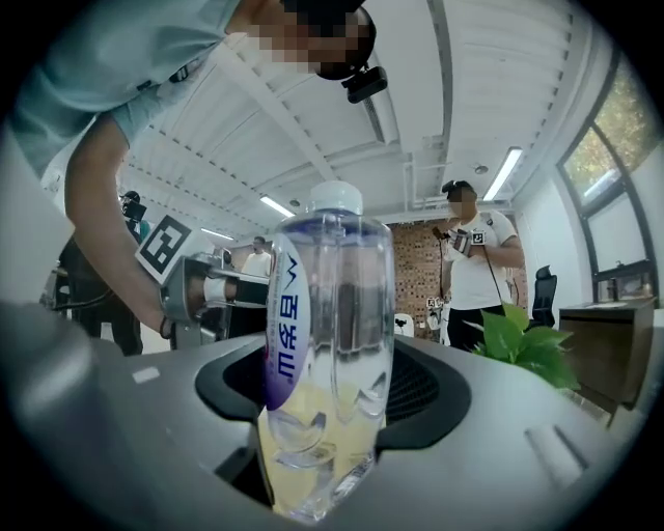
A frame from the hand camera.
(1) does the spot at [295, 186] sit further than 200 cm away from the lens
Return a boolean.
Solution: True
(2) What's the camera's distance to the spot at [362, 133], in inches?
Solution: Roughly 68.2 in.
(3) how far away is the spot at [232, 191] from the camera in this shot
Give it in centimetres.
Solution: I'd estimate 302.6 cm.
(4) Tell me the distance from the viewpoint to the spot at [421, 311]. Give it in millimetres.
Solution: Around 2726 mm.
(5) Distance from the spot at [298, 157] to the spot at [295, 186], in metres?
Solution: I'd say 0.782 m.
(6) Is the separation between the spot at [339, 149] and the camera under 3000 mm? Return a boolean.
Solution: True
